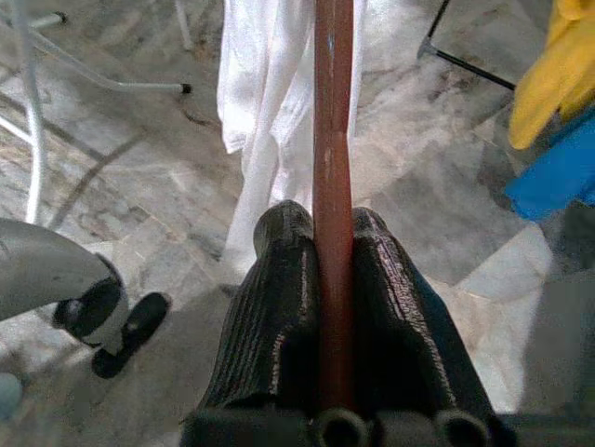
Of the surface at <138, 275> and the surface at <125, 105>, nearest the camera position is the surface at <138, 275>.
